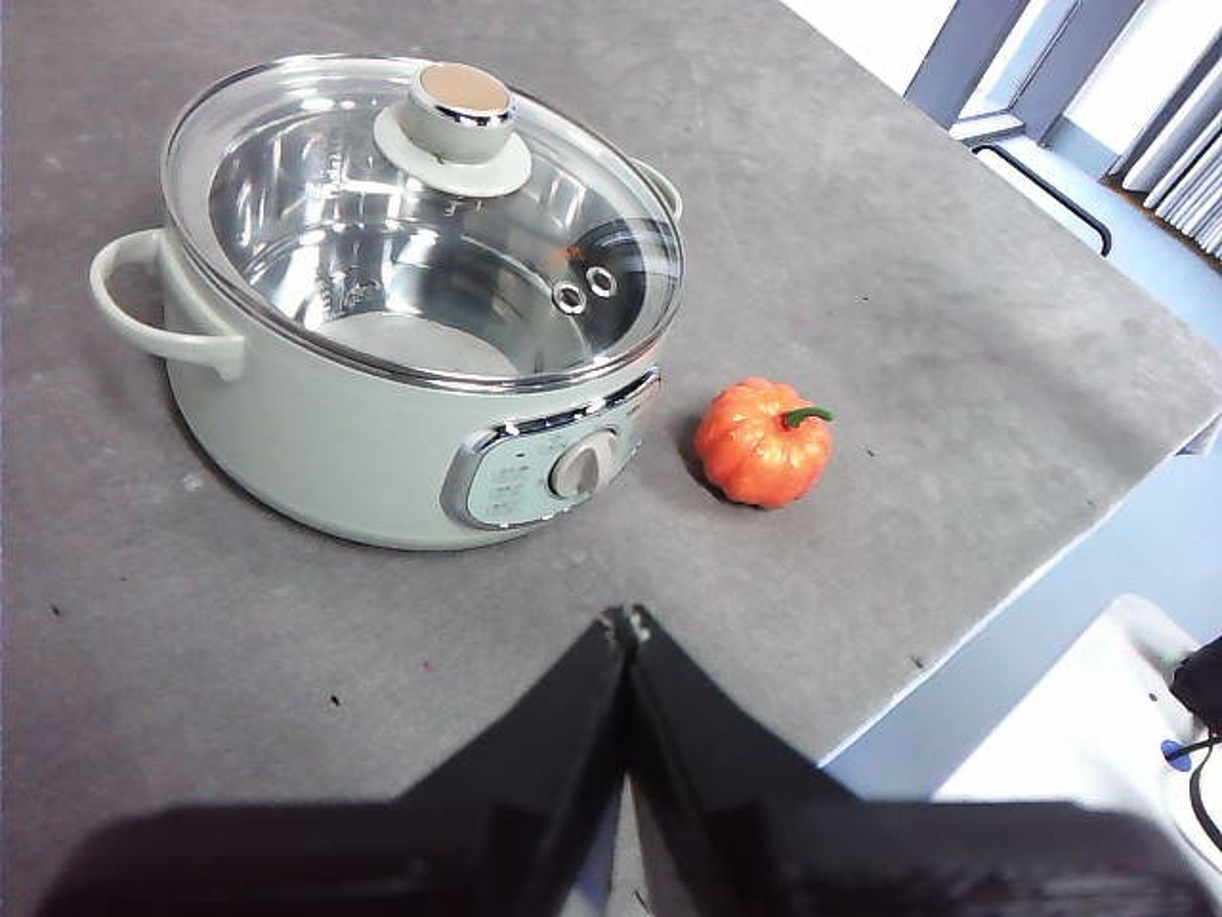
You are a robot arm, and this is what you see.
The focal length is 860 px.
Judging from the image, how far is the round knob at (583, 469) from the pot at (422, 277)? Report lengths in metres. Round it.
Around 0.20 m

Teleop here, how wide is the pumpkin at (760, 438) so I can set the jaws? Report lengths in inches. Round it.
Around 3 in

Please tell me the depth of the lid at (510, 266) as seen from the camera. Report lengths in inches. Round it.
Around 20 in

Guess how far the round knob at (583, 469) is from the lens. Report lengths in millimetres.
Around 397 mm

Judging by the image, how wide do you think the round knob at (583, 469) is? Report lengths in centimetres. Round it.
Around 4 cm

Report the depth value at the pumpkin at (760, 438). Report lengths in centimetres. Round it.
Around 51 cm

